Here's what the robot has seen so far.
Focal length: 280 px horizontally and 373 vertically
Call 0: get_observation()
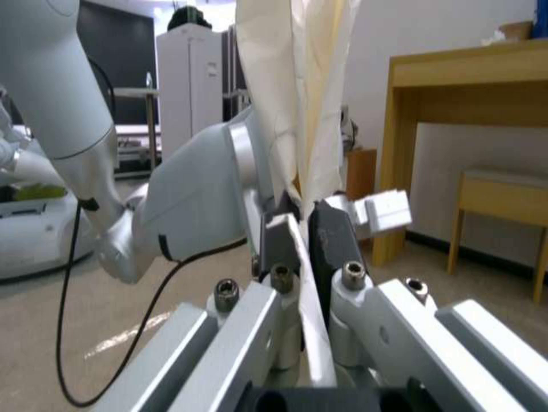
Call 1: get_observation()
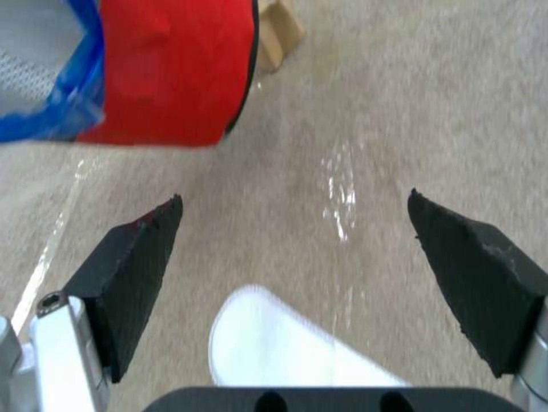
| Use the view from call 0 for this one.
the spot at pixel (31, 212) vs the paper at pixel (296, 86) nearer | the paper at pixel (296, 86) |
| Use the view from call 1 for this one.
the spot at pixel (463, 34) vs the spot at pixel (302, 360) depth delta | 0.10 meters |
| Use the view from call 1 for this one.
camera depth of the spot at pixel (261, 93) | 0.47 meters |
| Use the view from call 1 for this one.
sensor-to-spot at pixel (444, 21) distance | 0.37 meters |
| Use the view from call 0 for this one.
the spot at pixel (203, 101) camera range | 2.23 meters |
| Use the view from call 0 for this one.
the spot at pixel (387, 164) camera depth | 1.34 meters |
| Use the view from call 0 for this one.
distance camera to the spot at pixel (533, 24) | 1.09 meters |
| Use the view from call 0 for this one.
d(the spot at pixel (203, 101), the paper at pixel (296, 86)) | 2.27 meters |
